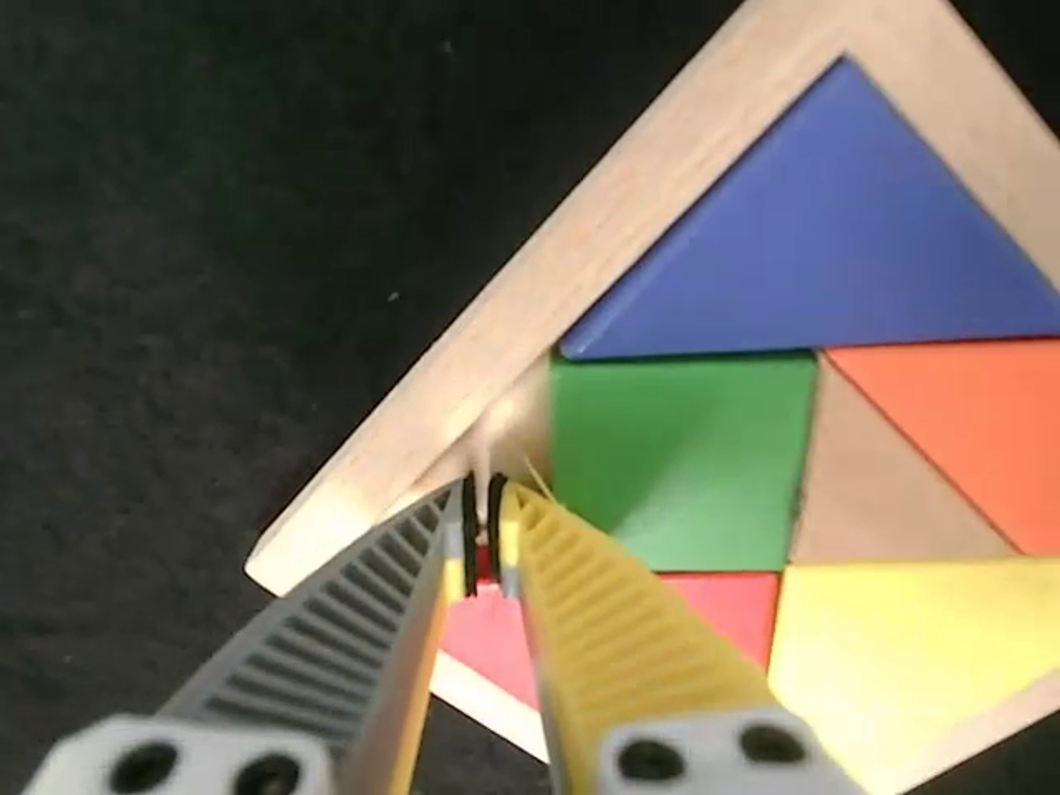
Judging by the image, how wide do you think the green square at (679,456) is? Measure in centimetres. Tell me briefly. Answer: Just about 4.1 centimetres.
Compute the depth of the green square at (679,456) in camera coordinates. Measure in centimetres. Tell me briefly. Answer: Looks like 12.5 centimetres.
Range to the dark blue triangle at (828,232)? Measure in centimetres. Answer in a sentence. Answer: It's 10.6 centimetres away.
